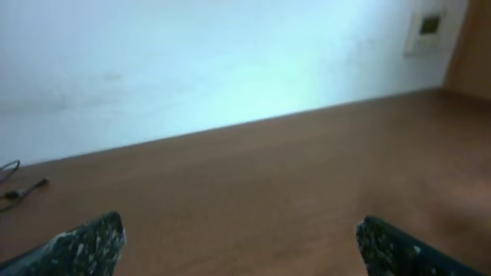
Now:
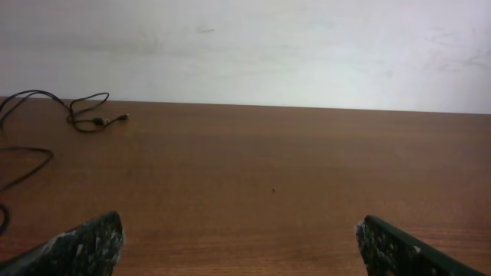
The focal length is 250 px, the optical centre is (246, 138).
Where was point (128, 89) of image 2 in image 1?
[42, 149]
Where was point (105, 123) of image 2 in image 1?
[21, 194]
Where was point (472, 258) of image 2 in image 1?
hidden
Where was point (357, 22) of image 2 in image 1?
[254, 43]
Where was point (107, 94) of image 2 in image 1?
[17, 162]
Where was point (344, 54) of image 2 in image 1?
[250, 72]
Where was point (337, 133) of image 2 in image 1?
[259, 144]
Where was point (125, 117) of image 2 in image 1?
[45, 182]
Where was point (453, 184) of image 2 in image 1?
[354, 166]
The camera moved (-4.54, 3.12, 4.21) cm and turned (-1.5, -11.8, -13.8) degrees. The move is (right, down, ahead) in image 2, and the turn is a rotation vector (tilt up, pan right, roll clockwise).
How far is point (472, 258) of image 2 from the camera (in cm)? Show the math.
Same point in image 1: hidden, so can't triangulate
Estimated depth ~ 28.7 cm
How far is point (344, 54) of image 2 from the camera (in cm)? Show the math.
Same point in image 1: (250, 72)
Lens distortion: small
With the camera's turn undone = (250, 72) rotated by (1.5, 11.8, 13.8) degrees = (319, 72)
Shift in x = 319 - 344 = -25 px
Pixels from centre = 319 - 246 = 73 px
Depth = (focal length * move right - pixels from centre * move ahead) / shift = (250 * (-4.54) - 73 * 4.21) / (-25) = (-1135 - 307.33) / (-25) = -1442.33 / (-25) = 57.7 cm
